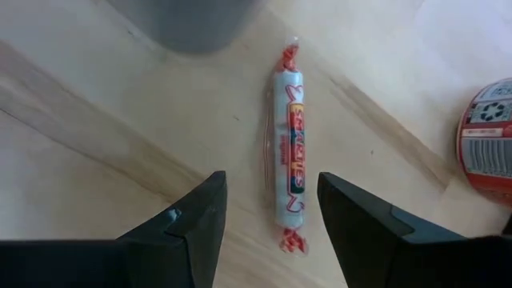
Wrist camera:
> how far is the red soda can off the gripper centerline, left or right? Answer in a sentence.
Measured left/right from the fingertips, the red soda can sits 97 millimetres to the right.
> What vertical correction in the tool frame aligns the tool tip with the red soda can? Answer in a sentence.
Viewed through the wrist-mounted camera, the red soda can is displaced vertically from the gripper's boresight by 13 millimetres up.
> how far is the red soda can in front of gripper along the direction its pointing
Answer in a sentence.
Along where the gripper points, the separation between its tips and the red soda can is 15 millimetres.
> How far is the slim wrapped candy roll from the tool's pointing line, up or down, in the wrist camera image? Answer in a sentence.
From the hand camera's perspective, the slim wrapped candy roll is offset from the gripper centerline by 17 millimetres up.
